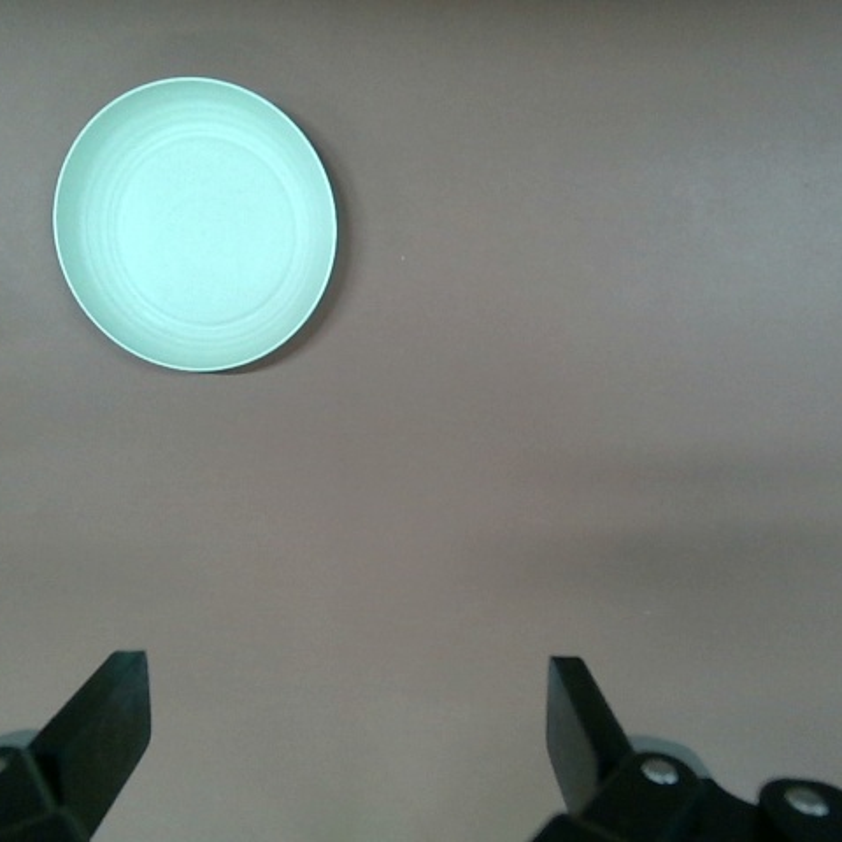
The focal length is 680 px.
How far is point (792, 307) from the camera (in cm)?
56.1
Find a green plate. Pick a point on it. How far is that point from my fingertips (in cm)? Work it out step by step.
Where the fingertips would meet: at (354, 670), depth: about 16.4 cm
Green plate: at (193, 218), depth: about 55.6 cm
Forward = object depth - fingertip depth = 55.6 - 16.4 = 39.2 cm
Right of the fingertips: about -15.8 cm
Down from the fingertips: about -22.8 cm
Straight-line distance = sqrt(forward^2 + right^2 + down^2) = sqrt(39.2^2 + (-15.8)^2 + (-22.8)^2) = 48.0 cm
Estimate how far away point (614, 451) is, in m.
0.583
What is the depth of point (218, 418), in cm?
58.5
